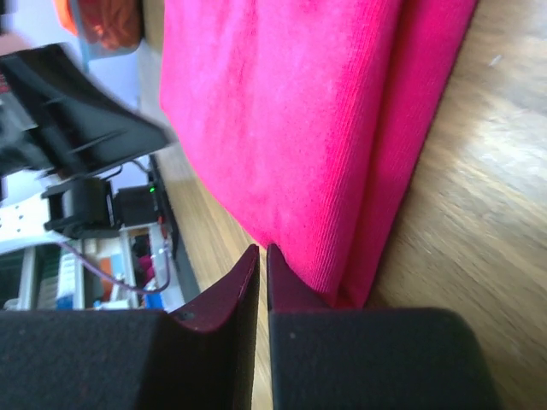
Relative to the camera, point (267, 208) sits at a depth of 14.0 cm.
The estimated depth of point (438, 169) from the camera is 8.4 cm.
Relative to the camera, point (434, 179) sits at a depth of 8.5 cm.
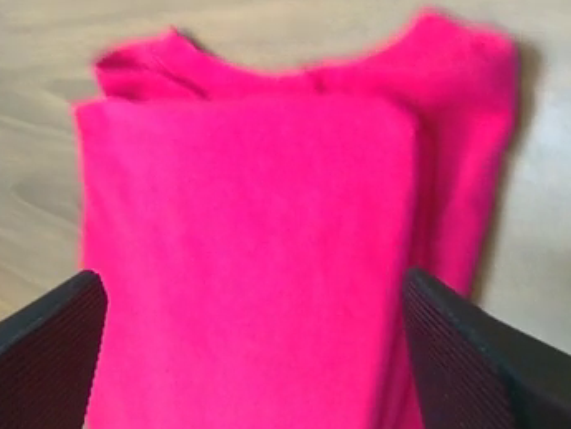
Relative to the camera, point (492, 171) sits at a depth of 22.3 cm.
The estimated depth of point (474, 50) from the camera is 22.4 cm.
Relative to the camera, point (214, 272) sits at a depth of 31.3 cm.
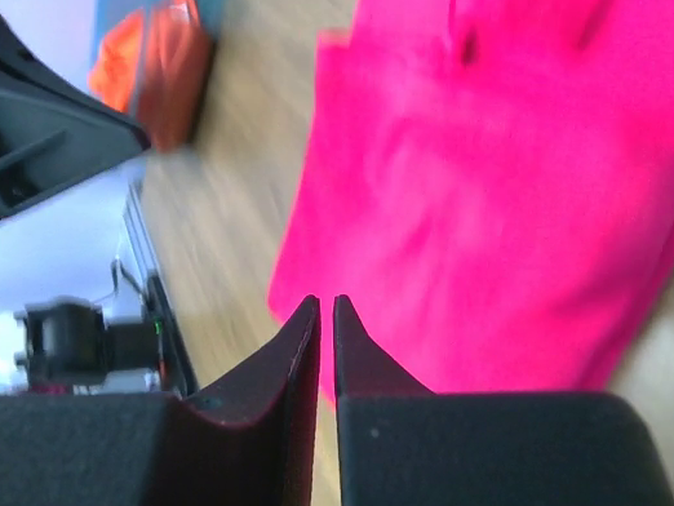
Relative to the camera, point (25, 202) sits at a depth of 24.0 cm.
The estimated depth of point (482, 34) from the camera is 21.4 cm.
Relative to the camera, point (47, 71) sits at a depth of 23.6 cm.
